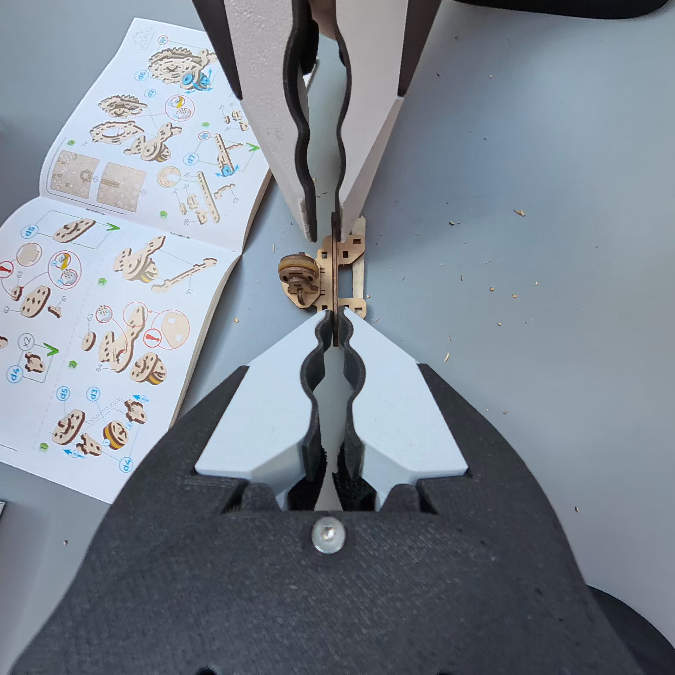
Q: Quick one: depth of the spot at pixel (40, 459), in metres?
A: 0.154 metres
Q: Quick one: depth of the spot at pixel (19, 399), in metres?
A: 0.158 metres
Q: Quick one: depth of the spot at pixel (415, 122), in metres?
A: 0.187 metres
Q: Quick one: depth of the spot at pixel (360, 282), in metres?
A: 0.166 metres
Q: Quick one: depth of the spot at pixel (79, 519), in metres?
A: 0.150 metres
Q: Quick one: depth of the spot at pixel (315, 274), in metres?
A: 0.144 metres
